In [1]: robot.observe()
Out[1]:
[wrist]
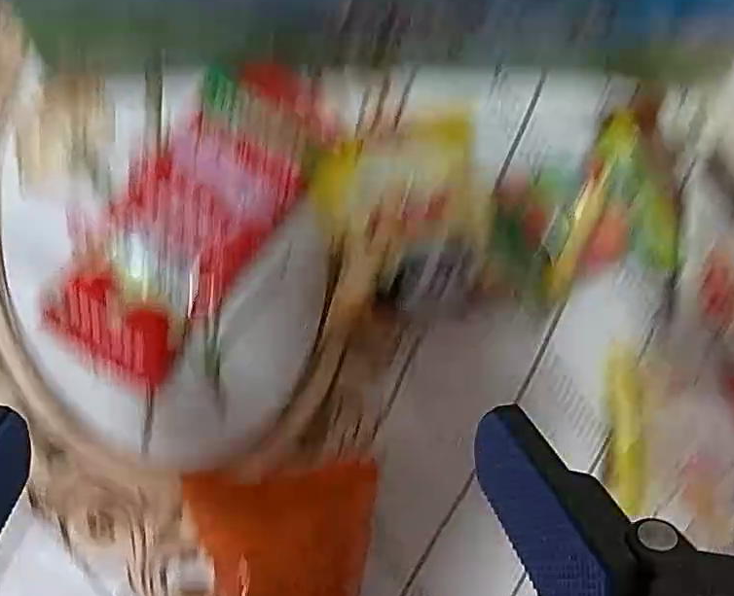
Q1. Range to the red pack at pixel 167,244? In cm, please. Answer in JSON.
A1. {"value_cm": 22.6}

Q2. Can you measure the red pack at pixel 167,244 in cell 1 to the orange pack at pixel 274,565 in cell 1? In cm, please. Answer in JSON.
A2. {"value_cm": 13.9}

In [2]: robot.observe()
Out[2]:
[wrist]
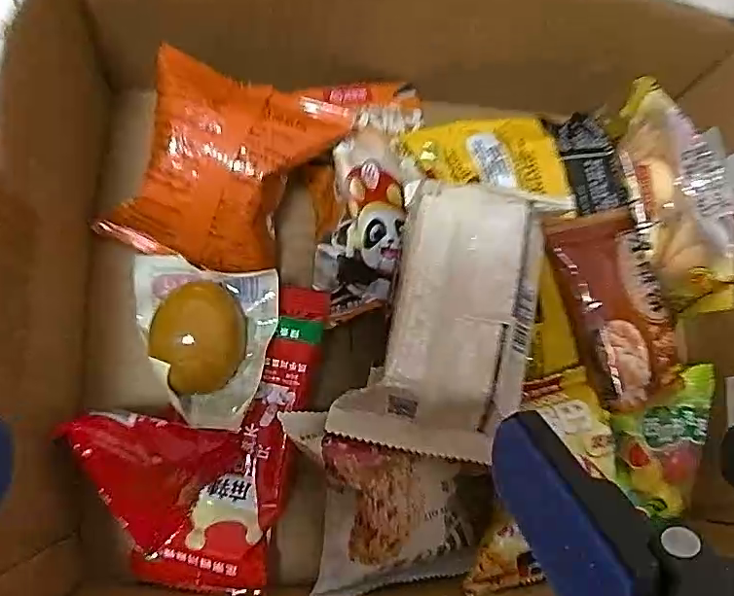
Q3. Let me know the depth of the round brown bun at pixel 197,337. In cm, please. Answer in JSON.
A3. {"value_cm": 21.8}

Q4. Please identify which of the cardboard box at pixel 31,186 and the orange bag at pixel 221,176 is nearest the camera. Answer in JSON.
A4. {"value": "cardboard box"}

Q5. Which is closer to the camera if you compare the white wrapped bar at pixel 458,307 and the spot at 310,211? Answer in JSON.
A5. {"value": "white wrapped bar at pixel 458,307"}

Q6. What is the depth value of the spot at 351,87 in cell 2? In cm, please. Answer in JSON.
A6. {"value_cm": 26.7}

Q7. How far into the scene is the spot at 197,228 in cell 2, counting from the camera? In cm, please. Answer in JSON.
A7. {"value_cm": 22.4}

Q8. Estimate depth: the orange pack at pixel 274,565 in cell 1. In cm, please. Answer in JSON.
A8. {"value_cm": 22.9}

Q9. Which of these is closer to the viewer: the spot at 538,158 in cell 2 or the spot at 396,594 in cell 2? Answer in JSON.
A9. {"value": "spot at 396,594 in cell 2"}

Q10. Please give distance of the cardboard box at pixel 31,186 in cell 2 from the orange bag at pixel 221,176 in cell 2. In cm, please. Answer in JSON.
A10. {"value_cm": 7.1}

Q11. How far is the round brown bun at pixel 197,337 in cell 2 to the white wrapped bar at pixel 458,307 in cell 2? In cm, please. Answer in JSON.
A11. {"value_cm": 9.7}

